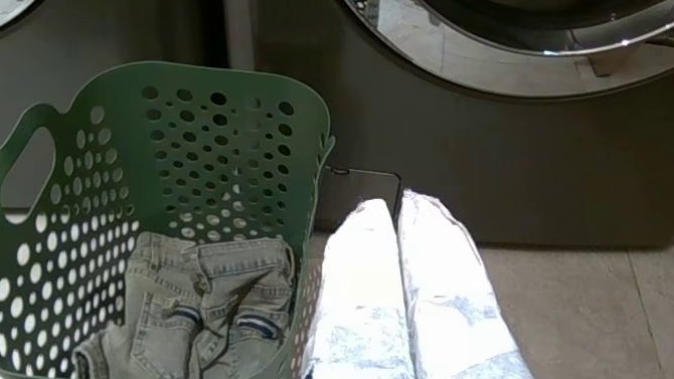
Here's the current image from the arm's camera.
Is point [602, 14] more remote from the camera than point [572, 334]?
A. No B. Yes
A. No
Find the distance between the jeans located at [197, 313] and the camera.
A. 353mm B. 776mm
B. 776mm
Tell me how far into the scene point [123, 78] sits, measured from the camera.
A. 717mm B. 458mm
A. 717mm
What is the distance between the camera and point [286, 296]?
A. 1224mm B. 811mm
B. 811mm
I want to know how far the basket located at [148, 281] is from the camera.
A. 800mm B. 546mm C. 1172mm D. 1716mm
A. 800mm
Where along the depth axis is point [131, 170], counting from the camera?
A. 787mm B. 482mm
A. 787mm
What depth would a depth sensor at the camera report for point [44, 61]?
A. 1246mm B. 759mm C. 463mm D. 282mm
B. 759mm
